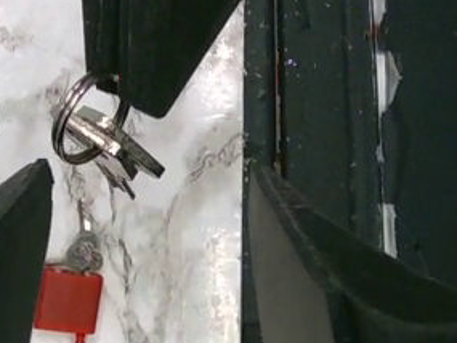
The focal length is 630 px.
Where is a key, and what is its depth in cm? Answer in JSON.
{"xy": [125, 157], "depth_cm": 12.0}
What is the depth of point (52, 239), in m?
0.10
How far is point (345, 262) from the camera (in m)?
0.09
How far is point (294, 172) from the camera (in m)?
0.39
